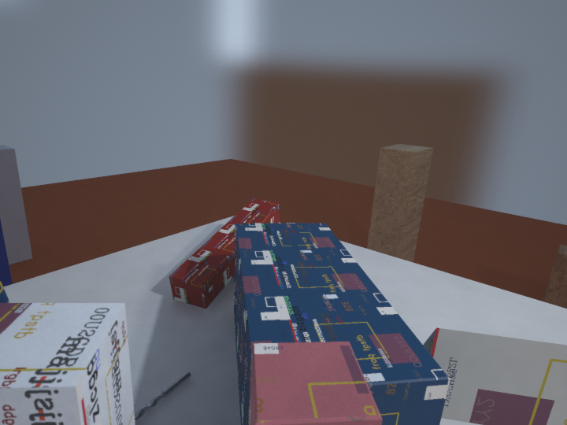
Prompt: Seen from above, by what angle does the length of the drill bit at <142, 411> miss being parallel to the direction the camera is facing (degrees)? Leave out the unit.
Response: 30

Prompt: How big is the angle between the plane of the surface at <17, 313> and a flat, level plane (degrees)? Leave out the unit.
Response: 0

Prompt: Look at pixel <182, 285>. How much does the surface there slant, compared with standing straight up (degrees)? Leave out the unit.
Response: 11

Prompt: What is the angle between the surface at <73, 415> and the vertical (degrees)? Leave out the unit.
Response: 0

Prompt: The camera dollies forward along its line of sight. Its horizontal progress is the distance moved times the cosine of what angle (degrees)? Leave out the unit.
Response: 18

